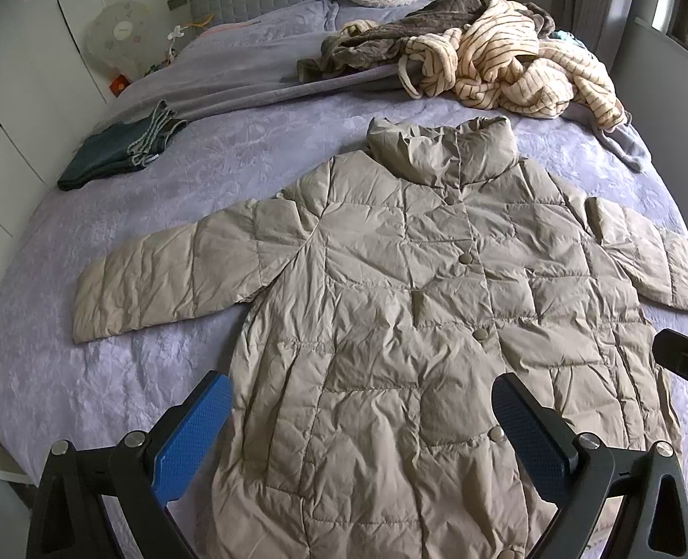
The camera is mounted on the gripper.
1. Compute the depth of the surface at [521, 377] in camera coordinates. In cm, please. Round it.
26 centimeters from the camera.
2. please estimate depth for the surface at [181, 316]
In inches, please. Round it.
The camera is 14 inches from the surface at [181, 316].
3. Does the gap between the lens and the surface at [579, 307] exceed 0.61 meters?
no
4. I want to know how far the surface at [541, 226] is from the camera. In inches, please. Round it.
14 inches.
